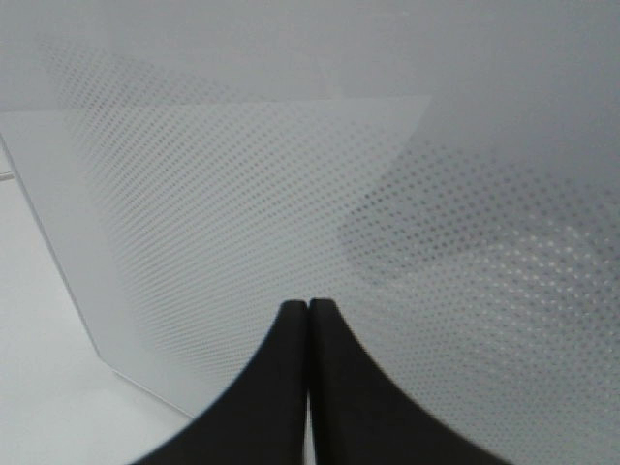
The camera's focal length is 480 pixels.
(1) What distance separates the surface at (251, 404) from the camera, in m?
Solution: 0.073
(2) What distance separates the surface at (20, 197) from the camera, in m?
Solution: 0.432
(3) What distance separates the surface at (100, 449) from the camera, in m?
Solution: 0.262
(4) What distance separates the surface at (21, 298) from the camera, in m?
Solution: 0.342
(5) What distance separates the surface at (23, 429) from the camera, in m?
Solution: 0.270
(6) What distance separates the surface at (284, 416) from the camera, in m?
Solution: 0.070
